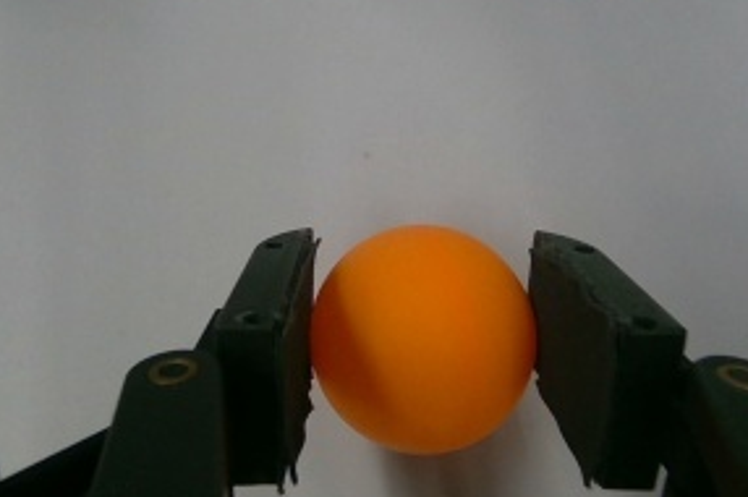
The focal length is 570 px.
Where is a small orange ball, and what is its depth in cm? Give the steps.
Location: (422, 312)
Edges: (342, 258), (503, 419)
Apparent size = √((503 - 342)² + (419 - 258)²) = 228 px
True size ≈ 3.1 cm
Distance from the camera = focal length × true size / apparent size = 570 × 3.1 / 228 = 7.8 cm
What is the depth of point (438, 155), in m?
0.143
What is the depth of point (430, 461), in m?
0.119
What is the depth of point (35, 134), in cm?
15.8
